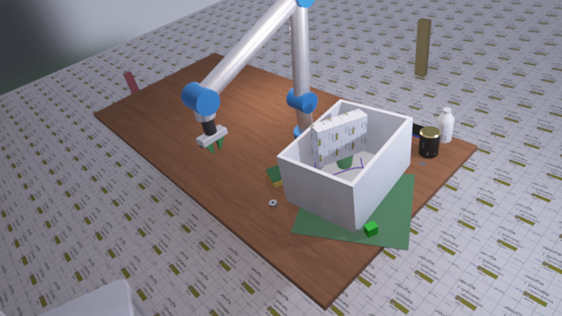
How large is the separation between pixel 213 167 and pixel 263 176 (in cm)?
25.1

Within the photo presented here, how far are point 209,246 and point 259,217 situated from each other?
2.731ft

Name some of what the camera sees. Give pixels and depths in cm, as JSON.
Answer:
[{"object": "bottle", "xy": [445, 125], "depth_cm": 149.2}, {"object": "sponge", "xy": [274, 175], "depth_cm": 151.5}, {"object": "can", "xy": [429, 142], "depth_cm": 143.4}, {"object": "box", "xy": [339, 137], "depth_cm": 136.3}]

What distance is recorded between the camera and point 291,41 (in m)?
1.464

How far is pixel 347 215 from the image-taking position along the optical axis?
123.4cm

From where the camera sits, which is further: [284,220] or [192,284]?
[192,284]

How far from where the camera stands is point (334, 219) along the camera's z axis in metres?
1.301

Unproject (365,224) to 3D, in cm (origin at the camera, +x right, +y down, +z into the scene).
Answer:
(27.8, 21.7, 124.8)

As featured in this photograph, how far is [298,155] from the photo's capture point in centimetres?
137.9

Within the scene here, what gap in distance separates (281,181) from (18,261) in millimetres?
1824

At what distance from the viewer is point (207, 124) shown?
4.344 ft

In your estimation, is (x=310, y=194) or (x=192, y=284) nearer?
(x=310, y=194)

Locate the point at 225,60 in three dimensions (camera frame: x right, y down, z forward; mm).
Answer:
(-187, -329, 1287)

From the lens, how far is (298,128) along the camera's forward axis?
1.732 m

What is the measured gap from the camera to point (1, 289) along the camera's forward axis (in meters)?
2.128

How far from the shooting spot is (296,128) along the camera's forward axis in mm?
1734

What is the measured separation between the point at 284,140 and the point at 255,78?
0.675 metres

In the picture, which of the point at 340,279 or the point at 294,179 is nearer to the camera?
the point at 340,279
